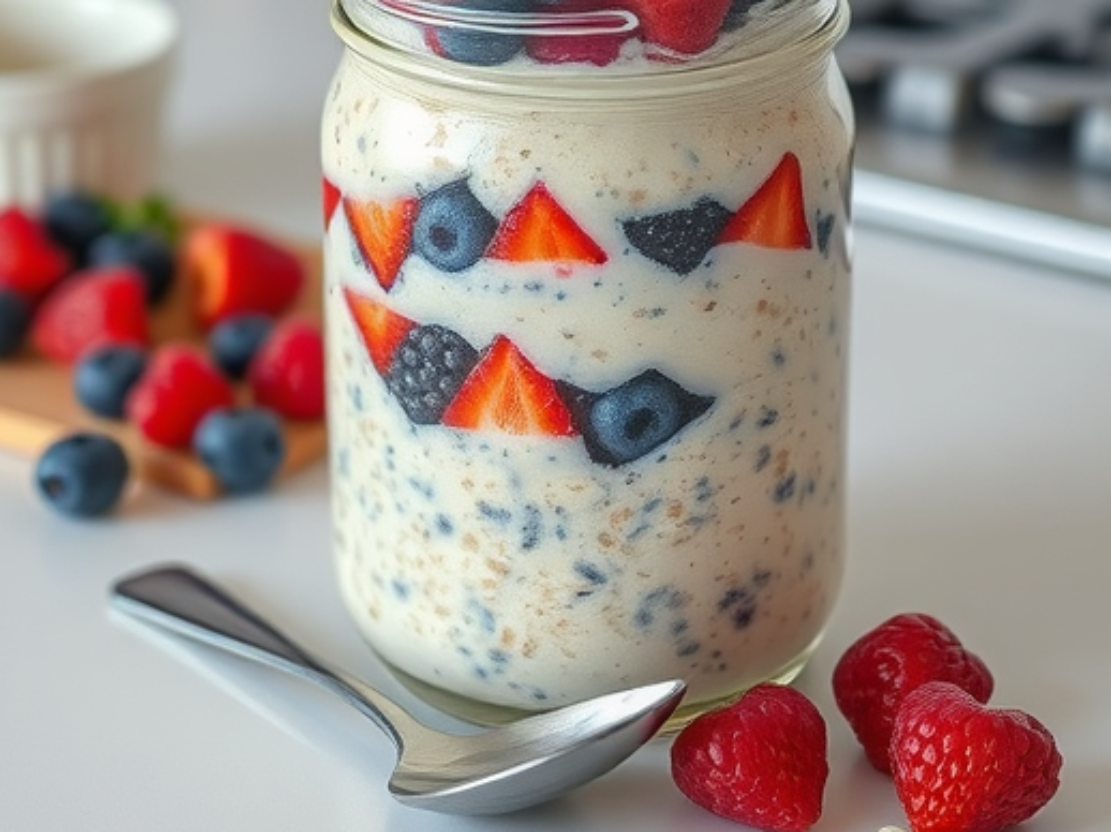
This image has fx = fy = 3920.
Question: Could you estimate how far the metal spoon at (419,747) is from the camera (cm)? Reply in plain English.
Answer: Its depth is about 65.9 centimeters.

